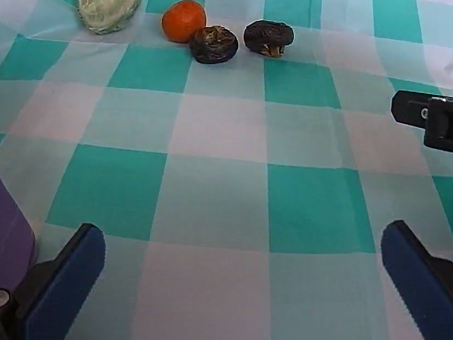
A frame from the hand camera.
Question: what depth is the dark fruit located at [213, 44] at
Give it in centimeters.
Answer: 25.0 centimeters

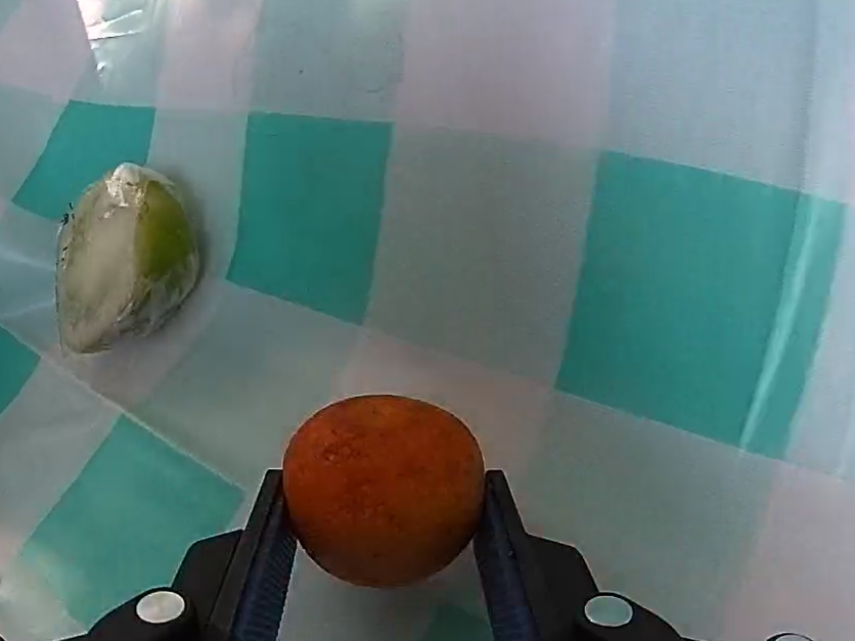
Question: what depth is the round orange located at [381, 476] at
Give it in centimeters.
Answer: 10.2 centimeters

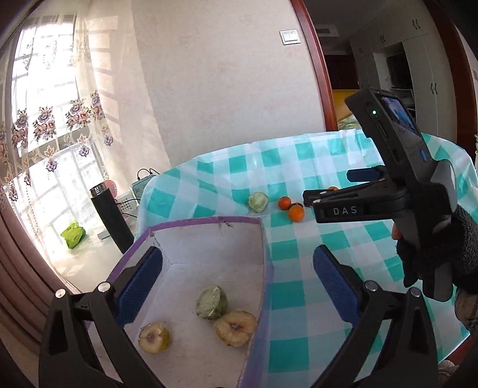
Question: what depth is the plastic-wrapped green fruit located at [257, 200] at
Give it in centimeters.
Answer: 52.6 centimeters

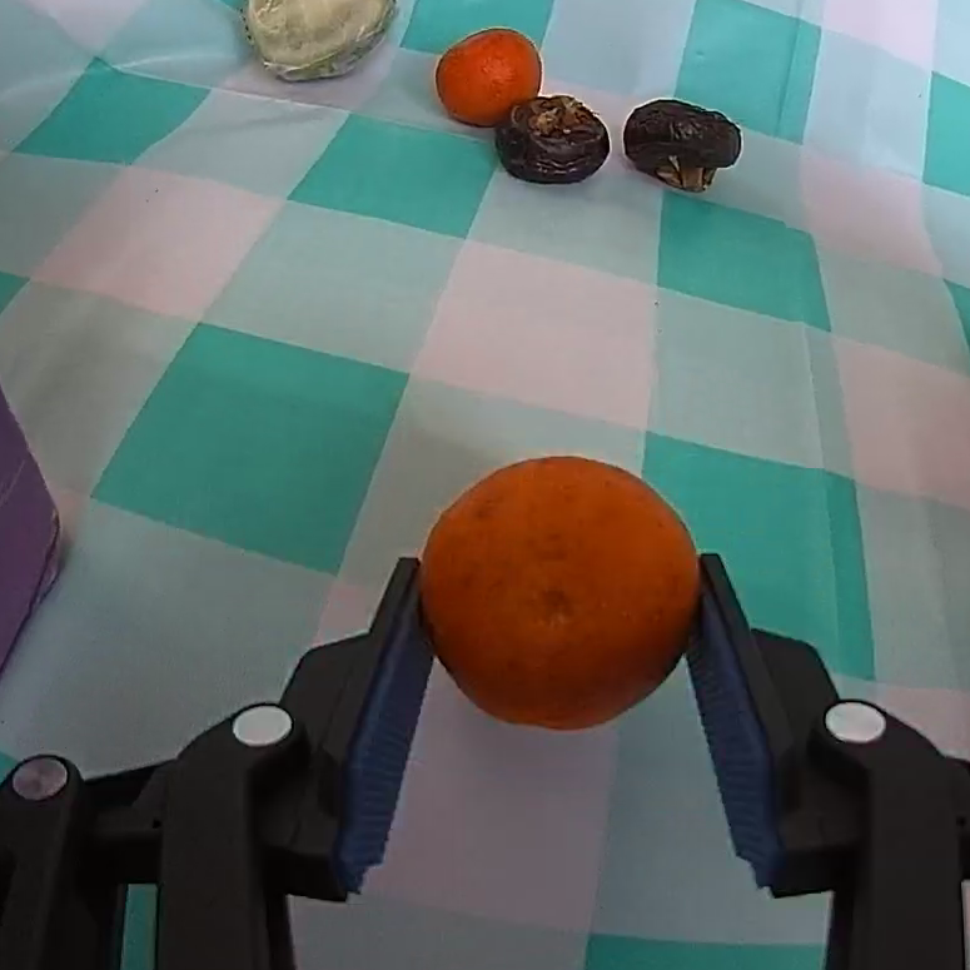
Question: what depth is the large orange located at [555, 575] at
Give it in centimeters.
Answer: 9.9 centimeters

